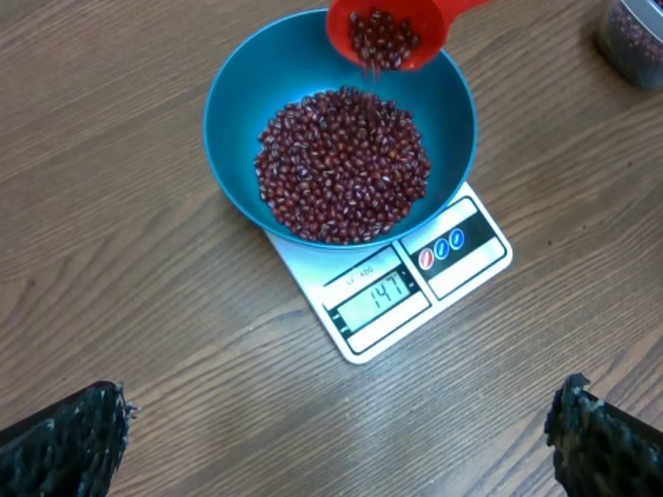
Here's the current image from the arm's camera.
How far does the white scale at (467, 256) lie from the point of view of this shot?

13.3 in

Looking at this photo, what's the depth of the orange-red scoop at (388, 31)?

9.5 in

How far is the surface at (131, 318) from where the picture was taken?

13.6 in

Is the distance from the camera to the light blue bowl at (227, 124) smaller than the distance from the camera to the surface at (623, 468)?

no

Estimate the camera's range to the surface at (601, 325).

13.3 in

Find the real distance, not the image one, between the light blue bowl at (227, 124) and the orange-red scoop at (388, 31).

4.8 in

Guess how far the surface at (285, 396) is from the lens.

12.8 in

